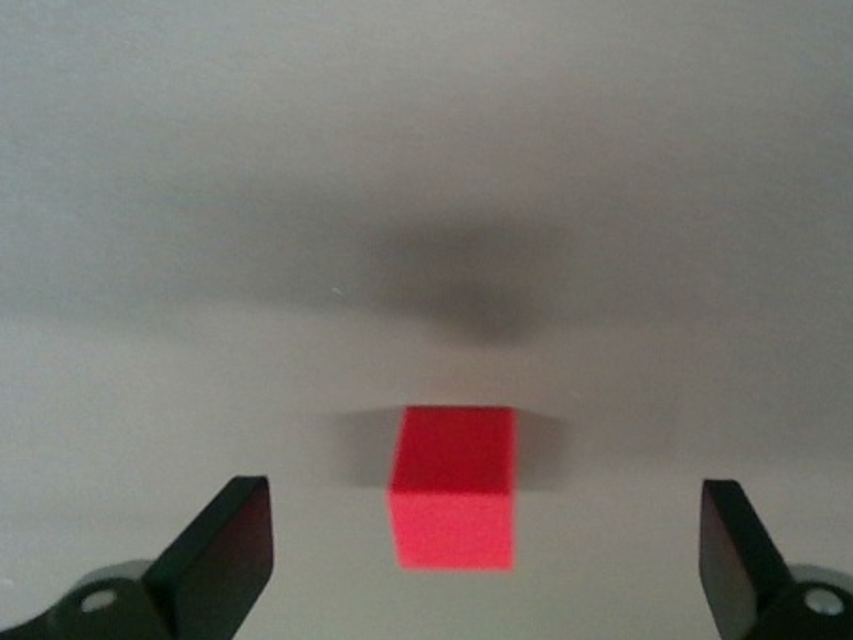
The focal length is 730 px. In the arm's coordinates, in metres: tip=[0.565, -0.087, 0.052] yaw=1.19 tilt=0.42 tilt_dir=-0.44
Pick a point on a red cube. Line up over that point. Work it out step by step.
Red cube: pixel (456, 490)
Spot straight below the gripper: (501, 363)
Offset right in the image ≈ -0.011 m
Offset up in the image ≈ -0.021 m
Image right, in the arm's axes = (cos(yaw), sin(yaw)) = (cos(1.19), sin(1.19)) = (0.372, 0.928)
Image up, in the arm's axes = (-sin(yaw), cos(yaw)) = (-0.928, 0.372)
Move = offset right · image right + offset up · image up = -0.011 · (0.372, 0.928) + (-0.021) · (-0.928, 0.372) = (0.015, -0.018) m
New position = tip + move = (0.565, -0.087) + (0.015, -0.018) = (0.580, -0.105) m
Distance to move = √(0.015² + (-0.018)²) = 0.023 m
Lined up before the move (within 0.02 m)? 0.023 ≥ 0.02, so no
